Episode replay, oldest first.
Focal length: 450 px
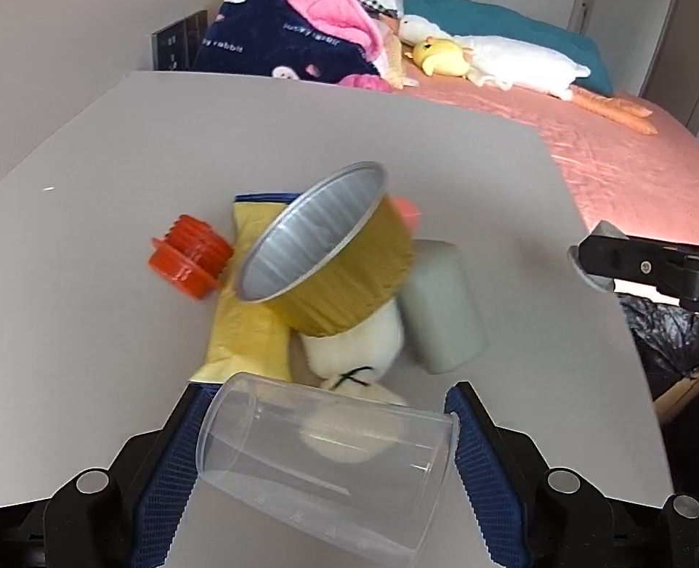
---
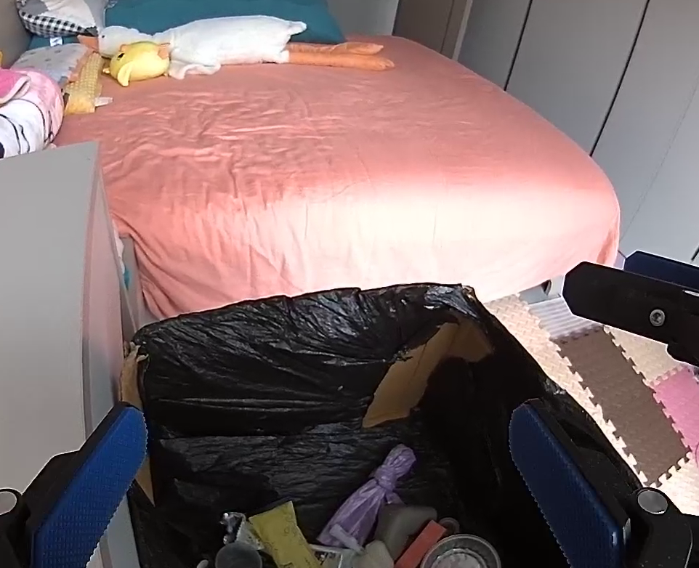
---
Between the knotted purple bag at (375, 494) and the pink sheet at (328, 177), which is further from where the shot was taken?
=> The pink sheet
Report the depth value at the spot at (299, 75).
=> 1415mm
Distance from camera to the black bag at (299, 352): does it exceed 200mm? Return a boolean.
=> True
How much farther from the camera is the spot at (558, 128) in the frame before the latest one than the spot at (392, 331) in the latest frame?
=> 848mm
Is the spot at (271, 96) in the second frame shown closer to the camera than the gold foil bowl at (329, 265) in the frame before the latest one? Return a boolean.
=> False
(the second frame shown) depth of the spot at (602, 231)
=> 1323mm
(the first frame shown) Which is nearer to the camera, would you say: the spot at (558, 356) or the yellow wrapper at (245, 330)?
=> The yellow wrapper at (245, 330)
